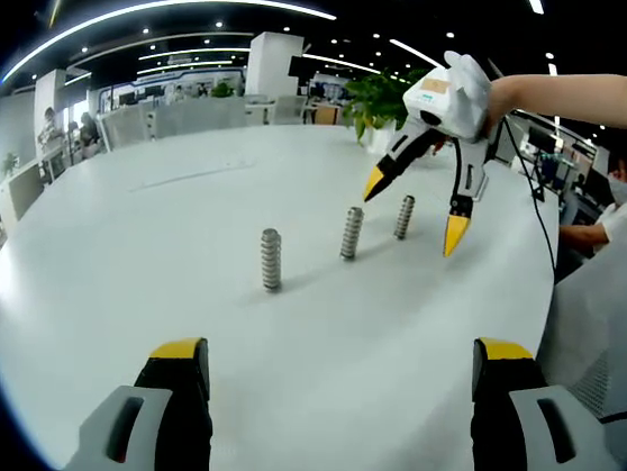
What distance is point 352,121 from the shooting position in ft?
2.42

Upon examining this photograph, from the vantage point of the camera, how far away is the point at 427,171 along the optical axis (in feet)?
2.03

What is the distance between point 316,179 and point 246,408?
40.5cm

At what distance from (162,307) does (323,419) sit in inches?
6.33

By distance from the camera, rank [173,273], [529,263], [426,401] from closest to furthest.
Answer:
[426,401], [173,273], [529,263]

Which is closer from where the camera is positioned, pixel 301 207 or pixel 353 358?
pixel 353 358

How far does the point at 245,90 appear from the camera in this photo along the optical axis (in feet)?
15.62

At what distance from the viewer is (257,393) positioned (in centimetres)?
12.8

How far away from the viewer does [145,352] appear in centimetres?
13.6

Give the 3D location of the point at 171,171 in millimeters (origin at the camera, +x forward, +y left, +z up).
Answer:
(462, 328, 146)

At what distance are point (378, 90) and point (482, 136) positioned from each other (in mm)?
507

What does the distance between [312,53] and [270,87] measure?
63.55 inches

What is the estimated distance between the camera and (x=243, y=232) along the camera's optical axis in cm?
28.4

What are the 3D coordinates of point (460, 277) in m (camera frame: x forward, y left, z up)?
(0.238, -0.170, -0.048)

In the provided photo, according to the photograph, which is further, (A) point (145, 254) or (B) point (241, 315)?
(A) point (145, 254)

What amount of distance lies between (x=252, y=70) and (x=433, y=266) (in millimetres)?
5831

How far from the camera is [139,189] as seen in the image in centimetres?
38.4

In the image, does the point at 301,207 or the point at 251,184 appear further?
the point at 251,184

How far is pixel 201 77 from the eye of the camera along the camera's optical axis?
14.637ft

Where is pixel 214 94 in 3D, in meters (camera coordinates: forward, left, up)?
(2.624, 1.388, 1.892)

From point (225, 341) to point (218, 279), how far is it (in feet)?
0.23

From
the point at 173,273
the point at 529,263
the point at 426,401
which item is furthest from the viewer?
the point at 529,263

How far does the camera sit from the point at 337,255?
0.847ft
